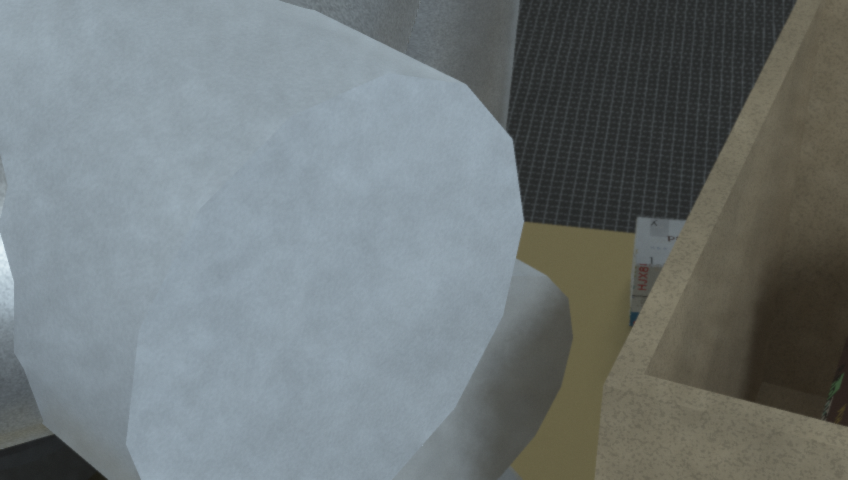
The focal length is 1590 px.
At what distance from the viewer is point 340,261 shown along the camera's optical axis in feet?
0.938

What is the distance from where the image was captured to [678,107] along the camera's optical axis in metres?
2.641

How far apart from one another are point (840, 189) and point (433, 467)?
0.844ft

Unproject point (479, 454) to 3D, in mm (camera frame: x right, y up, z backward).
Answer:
(21, -81, -600)

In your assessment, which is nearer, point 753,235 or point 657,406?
point 657,406

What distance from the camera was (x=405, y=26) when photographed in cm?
34.4

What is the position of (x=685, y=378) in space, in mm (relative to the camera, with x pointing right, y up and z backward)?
(89, -47, -541)

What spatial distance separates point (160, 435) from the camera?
271mm

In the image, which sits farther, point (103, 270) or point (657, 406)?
point (657, 406)

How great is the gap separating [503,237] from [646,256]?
1.673ft

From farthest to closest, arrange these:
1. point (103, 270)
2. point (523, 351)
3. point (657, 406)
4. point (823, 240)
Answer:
point (823, 240)
point (523, 351)
point (657, 406)
point (103, 270)

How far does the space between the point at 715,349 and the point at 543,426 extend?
18.9cm

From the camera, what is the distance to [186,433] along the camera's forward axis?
0.275 metres

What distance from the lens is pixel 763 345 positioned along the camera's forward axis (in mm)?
762

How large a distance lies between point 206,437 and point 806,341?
1.782 feet

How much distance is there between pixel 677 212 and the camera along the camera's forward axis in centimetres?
238.0

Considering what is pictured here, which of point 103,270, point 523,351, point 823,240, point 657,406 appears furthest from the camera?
point 823,240

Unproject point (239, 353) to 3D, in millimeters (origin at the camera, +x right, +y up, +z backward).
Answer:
(-32, -20, -276)

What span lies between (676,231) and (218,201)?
0.606 meters

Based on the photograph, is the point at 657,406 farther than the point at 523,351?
No

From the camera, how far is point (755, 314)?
0.698 metres

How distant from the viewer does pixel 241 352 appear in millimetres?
277

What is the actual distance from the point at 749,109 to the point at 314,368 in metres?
0.333
